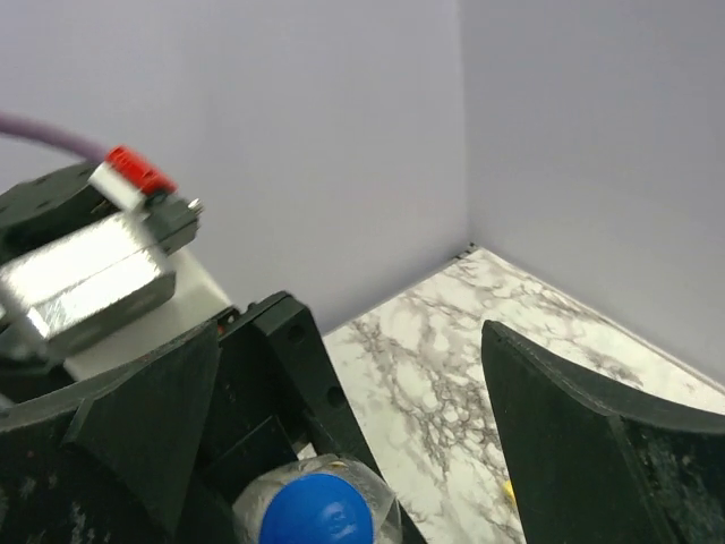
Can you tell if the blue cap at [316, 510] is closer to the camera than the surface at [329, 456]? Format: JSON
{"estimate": true}

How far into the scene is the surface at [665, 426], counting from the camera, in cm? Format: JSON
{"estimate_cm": 6.1}

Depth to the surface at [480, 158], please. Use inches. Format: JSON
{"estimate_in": 35.8}

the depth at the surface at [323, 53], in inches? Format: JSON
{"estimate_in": 26.3}

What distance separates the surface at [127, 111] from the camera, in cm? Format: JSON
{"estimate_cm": 56.3}

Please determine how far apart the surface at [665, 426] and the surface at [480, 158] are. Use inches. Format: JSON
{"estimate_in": 35.8}

